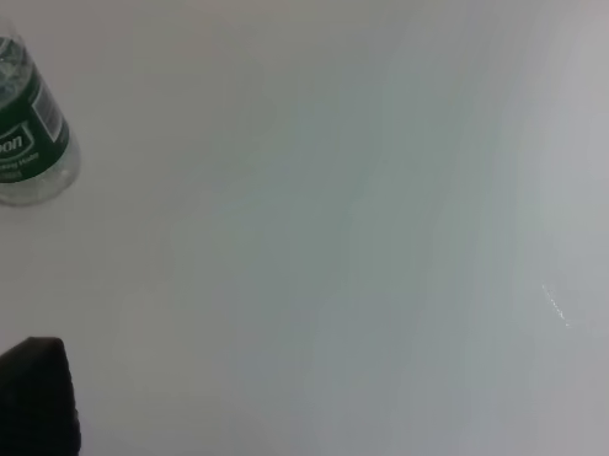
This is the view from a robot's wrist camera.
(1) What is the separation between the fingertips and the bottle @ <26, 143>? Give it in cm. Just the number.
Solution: 30.5
